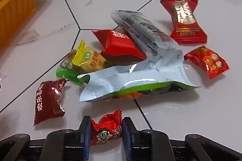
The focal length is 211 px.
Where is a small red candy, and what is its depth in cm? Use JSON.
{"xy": [106, 129], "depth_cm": 13.4}
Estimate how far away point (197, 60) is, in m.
0.211
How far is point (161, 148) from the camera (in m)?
0.079
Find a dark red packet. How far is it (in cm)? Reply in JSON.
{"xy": [50, 101], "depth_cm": 18.7}
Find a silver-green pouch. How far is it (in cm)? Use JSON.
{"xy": [135, 81], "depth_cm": 18.2}
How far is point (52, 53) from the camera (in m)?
0.252
